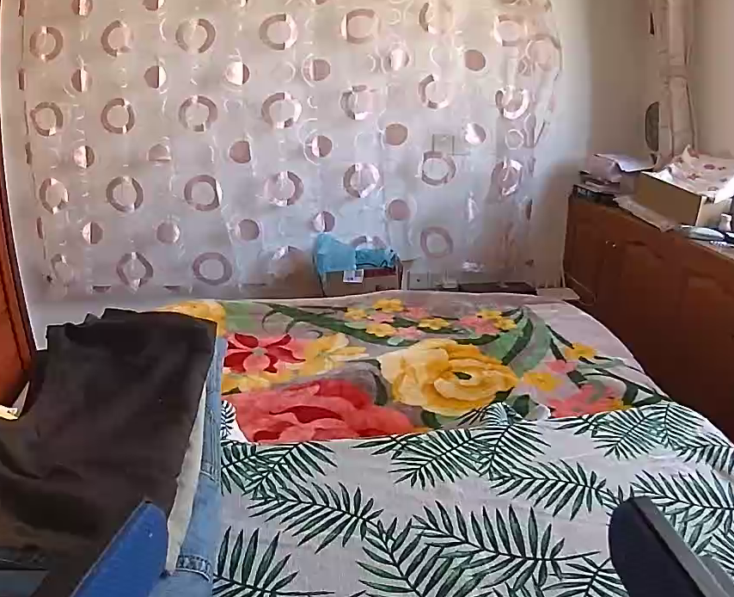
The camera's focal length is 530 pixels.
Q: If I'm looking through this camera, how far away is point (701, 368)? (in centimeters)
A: About 145.7 centimeters.
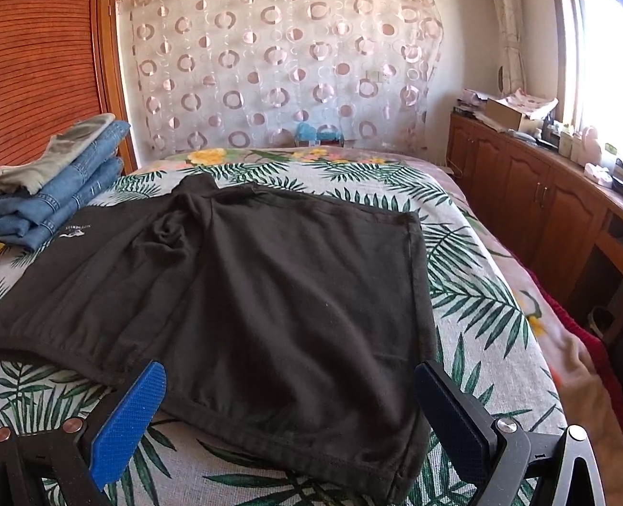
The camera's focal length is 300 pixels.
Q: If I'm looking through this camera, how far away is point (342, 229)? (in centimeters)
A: About 26.5 centimeters.
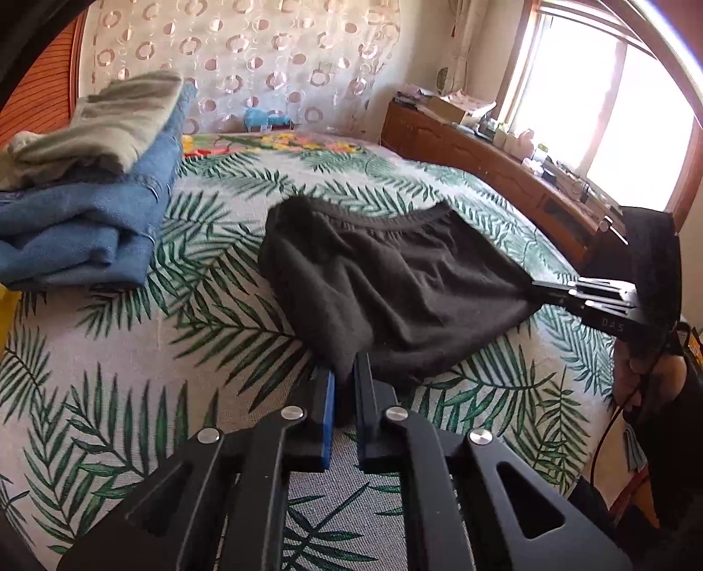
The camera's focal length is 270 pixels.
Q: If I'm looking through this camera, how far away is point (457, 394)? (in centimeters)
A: About 14.2 centimeters.
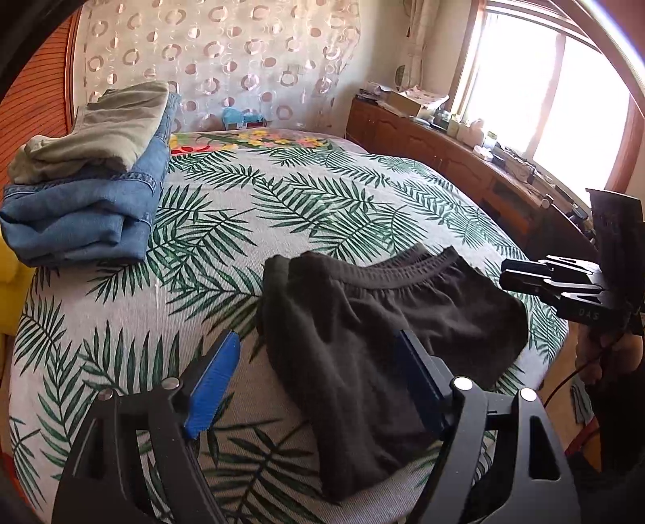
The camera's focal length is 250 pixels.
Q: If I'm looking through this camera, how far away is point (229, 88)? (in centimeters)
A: About 141.6 centimeters.
